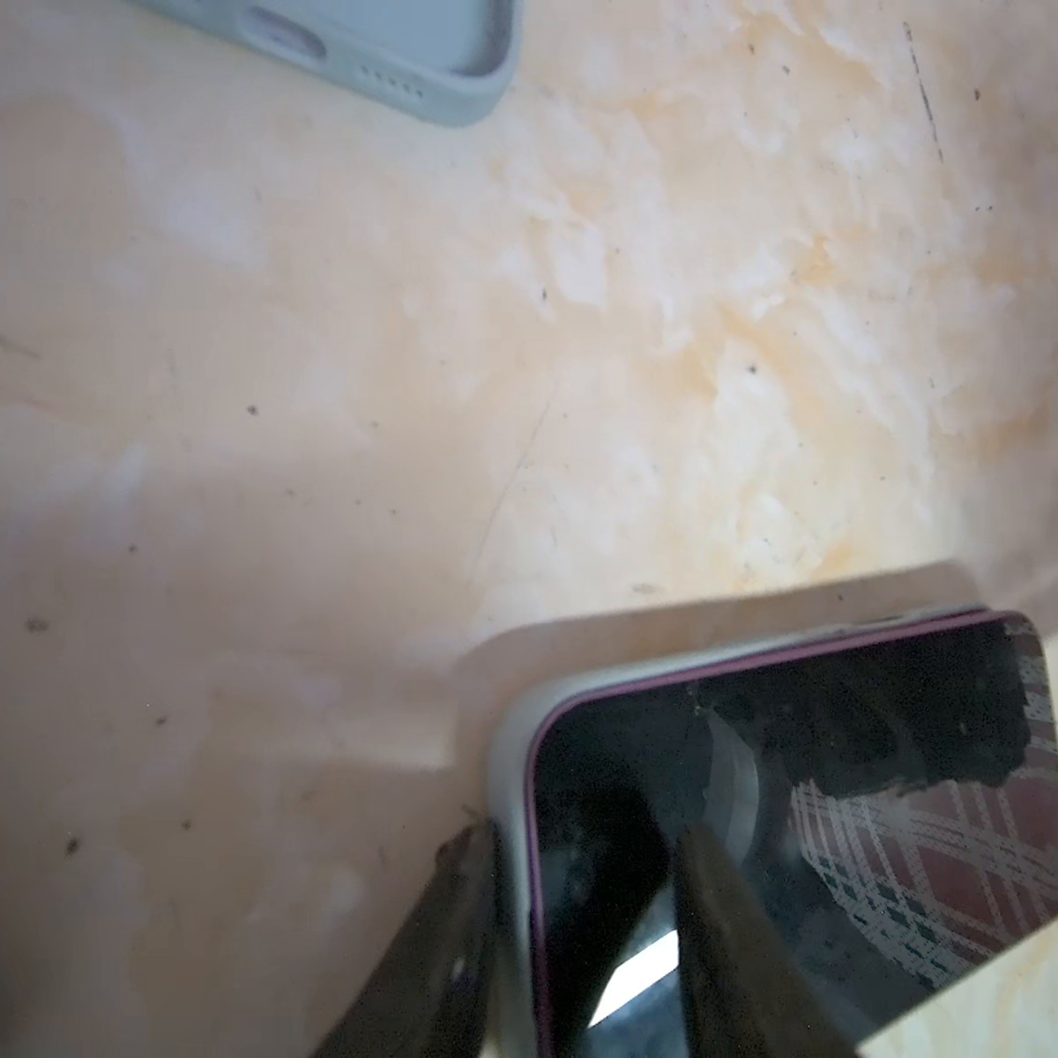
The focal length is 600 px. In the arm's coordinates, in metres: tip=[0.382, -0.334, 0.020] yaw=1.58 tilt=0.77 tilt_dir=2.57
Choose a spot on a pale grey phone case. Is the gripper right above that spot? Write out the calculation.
Pale grey phone case: pixel (509, 761)
Going straight down, the gripper lands at: (579, 866)
Offset right in the picture ≈ -0.010 m
Offset up in the picture ≈ 0.015 m
Picture right, in the arm's axes = (cos(yaw), sin(yaw)) = (cos(1.58), sin(1.58)) = (-0.009, 1.000)
Picture up, in the arm's axes = (-sin(yaw), cos(yaw)) = (-1.000, -0.009)
Move = offset right × picture right + offset up × picture up = -0.010 × (-0.009, 1.000) + 0.015 × (-1.000, -0.009) = (-0.015, -0.010) m
New position = tip + move = (0.382, -0.334) + (-0.015, -0.010) = (0.367, -0.344) m
Length of the move = √((-0.015)² + (-0.010)²) = 0.018 m
Lined up (within 0.02 m)? 0.018 < 0.02, so yes
